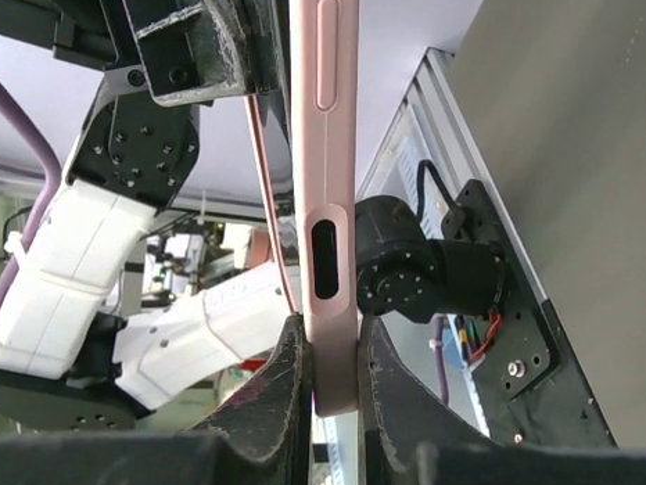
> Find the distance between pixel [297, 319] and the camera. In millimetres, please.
About 140 millimetres from the camera.
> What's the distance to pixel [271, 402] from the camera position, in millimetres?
Pixel [271, 402] sits about 88 millimetres away.
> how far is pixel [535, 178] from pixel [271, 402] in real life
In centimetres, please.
Looks like 39.8 centimetres.
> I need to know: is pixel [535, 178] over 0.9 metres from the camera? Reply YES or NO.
NO
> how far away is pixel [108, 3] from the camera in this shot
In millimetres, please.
193 millimetres from the camera.
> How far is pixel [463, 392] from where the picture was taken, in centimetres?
The camera is 48.9 centimetres from pixel [463, 392].
